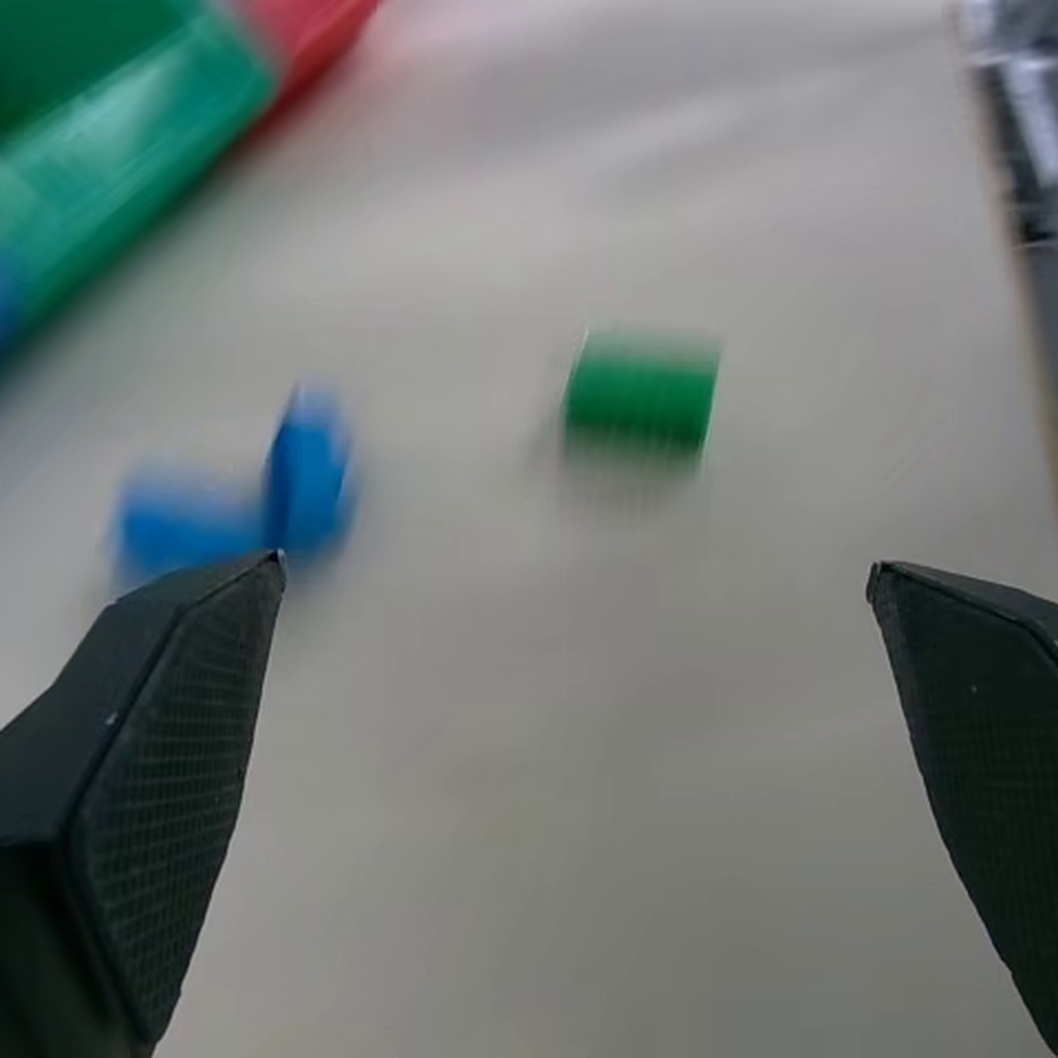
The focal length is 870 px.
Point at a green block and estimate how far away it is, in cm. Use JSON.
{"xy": [638, 386], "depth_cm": 19.8}
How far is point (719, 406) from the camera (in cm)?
20.0
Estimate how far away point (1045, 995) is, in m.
0.07
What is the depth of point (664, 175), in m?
0.28
